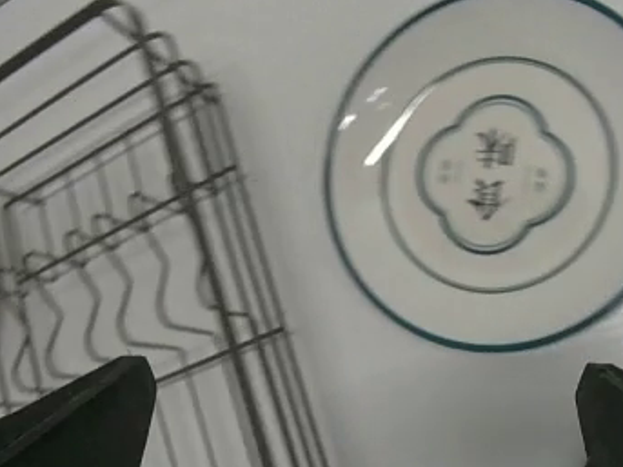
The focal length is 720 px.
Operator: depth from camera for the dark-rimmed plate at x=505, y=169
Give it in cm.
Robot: 39.6 cm
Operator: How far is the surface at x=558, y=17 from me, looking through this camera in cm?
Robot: 39.2 cm
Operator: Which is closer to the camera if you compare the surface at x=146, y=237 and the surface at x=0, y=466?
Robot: the surface at x=0, y=466
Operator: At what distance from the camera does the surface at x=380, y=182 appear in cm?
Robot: 43.3 cm
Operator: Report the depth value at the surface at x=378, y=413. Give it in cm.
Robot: 41.5 cm
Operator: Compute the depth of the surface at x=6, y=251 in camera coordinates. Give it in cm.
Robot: 58.7 cm
